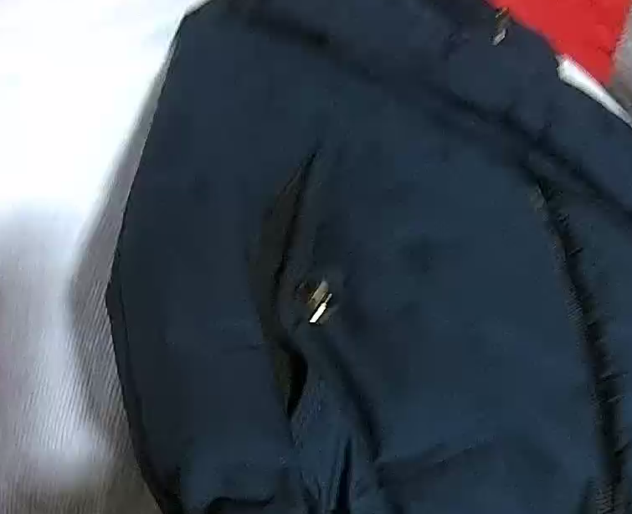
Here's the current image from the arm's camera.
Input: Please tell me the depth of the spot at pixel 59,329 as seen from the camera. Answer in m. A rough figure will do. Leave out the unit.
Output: 0.17
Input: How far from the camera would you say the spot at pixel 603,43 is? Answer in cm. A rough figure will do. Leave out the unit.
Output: 87
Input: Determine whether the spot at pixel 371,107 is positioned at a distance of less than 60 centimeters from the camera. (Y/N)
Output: Y.
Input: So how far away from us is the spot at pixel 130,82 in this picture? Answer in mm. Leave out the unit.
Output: 249
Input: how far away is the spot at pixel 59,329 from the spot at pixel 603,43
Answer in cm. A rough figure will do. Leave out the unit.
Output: 109
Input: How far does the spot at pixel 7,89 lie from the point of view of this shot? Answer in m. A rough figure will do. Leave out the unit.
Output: 0.22
